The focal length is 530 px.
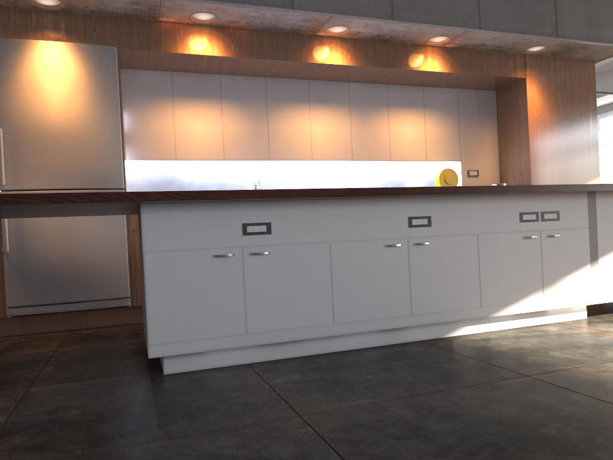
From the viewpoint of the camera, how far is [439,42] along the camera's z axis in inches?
225

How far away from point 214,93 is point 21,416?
13.1 feet

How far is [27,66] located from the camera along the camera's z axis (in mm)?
4368

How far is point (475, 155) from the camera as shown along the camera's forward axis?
6635 mm

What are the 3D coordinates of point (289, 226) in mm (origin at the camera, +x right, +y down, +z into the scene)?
(-226, -88, 3015)

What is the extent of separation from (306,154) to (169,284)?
3.34 metres

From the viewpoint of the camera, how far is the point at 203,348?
284 cm

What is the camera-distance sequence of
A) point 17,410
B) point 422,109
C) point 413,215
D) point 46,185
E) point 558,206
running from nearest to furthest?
point 17,410 < point 413,215 < point 558,206 < point 46,185 < point 422,109

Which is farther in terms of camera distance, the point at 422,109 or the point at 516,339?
the point at 422,109

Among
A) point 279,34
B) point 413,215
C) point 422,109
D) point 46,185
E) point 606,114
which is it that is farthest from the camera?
point 606,114

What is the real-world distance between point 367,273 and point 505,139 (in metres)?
4.23

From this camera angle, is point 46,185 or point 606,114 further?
point 606,114

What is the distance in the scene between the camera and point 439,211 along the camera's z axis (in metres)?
3.36

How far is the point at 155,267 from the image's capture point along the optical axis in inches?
109

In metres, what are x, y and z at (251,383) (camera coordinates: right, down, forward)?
(-0.38, 0.69, 2.56)

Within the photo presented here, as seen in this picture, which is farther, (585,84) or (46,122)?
(585,84)

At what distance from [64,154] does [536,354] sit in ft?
12.9

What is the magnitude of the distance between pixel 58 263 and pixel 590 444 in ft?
13.7

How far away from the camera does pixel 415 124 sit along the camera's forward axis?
249 inches

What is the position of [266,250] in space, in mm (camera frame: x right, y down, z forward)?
(-352, 51, 2967)

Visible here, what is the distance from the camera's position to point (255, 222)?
2947 mm

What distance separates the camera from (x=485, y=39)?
18.7 feet

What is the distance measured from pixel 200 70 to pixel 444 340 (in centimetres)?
371
